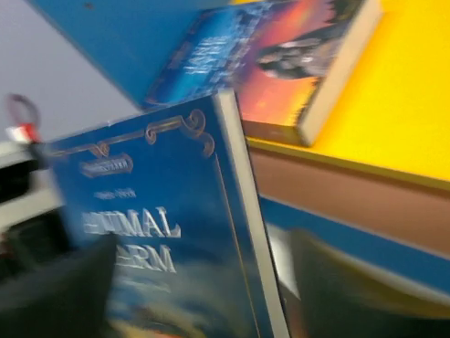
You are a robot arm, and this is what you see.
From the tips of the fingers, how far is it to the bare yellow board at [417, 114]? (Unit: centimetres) 18.9
